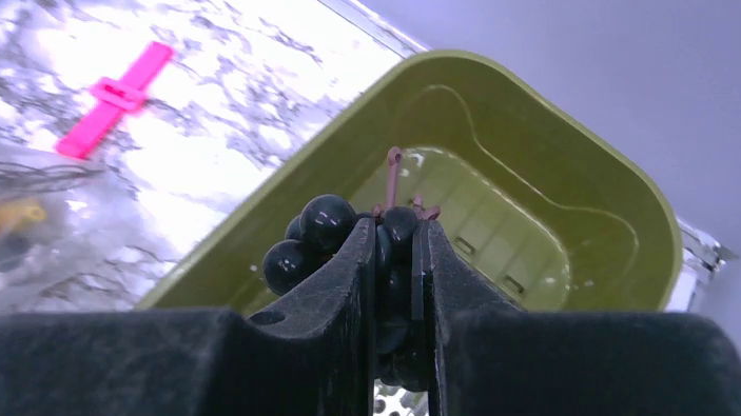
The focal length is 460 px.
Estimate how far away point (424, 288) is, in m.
0.088
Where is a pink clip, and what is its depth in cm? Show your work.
Location: (118, 94)
Endpoints: (57, 151), (169, 47)
Size in the image = sqrt((169 - 57)**2 + (151 - 47)**2) = 153 px
Actual size ~ 15.7 cm
Depth = focal length * actual size / size in the image = 460 * 15.7 / 153 = 47.2 cm
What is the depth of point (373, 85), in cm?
35.8
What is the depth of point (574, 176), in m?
0.425
